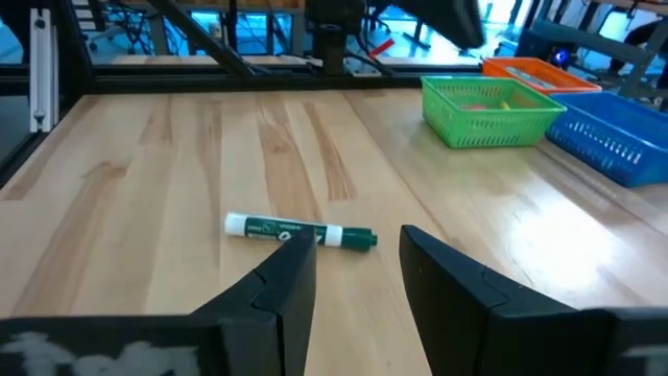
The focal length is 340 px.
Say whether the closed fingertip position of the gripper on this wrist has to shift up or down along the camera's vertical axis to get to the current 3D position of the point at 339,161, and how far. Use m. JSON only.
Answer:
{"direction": "up", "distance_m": 0.044}

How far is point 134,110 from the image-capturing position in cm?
43.8

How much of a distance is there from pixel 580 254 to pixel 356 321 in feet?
0.688

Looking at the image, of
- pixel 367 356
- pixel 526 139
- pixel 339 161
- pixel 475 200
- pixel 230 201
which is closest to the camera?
pixel 367 356

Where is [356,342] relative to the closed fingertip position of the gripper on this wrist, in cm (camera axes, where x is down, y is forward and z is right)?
(7.8, 10.0, 0.4)

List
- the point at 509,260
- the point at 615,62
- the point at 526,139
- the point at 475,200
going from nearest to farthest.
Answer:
the point at 509,260 < the point at 475,200 < the point at 526,139 < the point at 615,62

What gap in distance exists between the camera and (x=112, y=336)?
0.035 m

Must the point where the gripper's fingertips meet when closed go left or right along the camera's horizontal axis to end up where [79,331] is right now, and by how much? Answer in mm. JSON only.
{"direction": "left", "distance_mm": 36}

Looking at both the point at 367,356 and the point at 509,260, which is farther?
the point at 509,260

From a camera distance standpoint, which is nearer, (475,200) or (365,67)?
(475,200)

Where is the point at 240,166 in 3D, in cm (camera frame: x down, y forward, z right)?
(-1.9, 35.4, -9.5)

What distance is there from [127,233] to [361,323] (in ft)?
0.633

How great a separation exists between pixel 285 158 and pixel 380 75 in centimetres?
27.7

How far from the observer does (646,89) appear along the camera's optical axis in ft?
9.076

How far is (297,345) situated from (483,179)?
1.138 ft

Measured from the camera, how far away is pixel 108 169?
1.087ft

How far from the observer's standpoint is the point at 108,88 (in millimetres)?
469

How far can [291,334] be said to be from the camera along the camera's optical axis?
0.223 ft

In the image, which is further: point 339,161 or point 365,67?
point 365,67

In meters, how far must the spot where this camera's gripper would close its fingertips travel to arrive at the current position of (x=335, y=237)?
0.160

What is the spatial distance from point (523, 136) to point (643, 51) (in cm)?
310.0

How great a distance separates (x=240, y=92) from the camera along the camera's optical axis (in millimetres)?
517

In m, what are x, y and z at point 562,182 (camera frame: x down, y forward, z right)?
(-0.003, 0.380, 0.259)

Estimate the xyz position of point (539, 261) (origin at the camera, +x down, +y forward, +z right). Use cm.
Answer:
(6.3, 27.7, 17.0)

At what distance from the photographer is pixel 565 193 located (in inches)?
14.26

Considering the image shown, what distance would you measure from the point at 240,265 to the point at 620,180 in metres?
0.422

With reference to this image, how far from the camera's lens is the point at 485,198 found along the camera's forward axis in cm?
34.4
